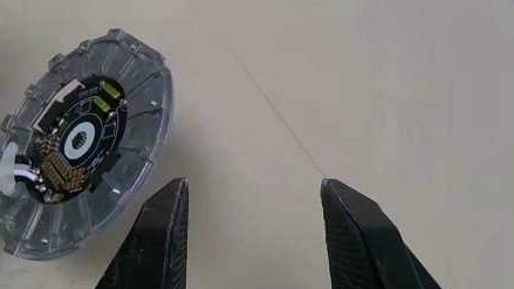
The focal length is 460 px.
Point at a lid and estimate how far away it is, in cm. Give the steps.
Pixel: (73, 163)
Edge pixels: (18, 255), (135, 37)
Apparent size = sqrt((135 - 18)**2 + (255 - 37)**2) = 247 px
True size ~ 8.8 cm
Depth = focal length * true size / apparent size = 460 * 8.8 / 247 = 16.4 cm
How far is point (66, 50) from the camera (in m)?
0.274
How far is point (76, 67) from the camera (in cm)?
18.6
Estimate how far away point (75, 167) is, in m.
0.164
